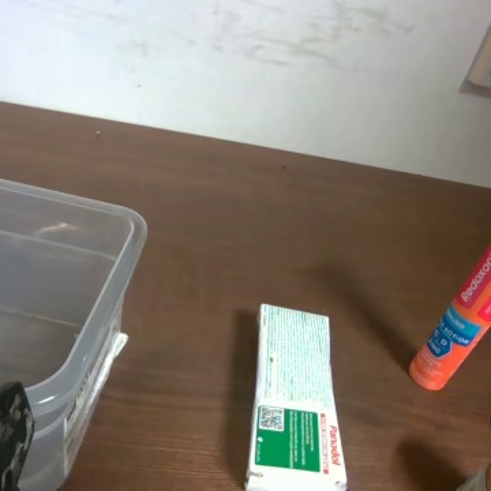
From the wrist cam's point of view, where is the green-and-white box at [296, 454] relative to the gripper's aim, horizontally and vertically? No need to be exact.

Right: 27 mm / down: 123 mm.

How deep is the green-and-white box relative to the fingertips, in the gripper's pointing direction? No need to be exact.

91 mm.

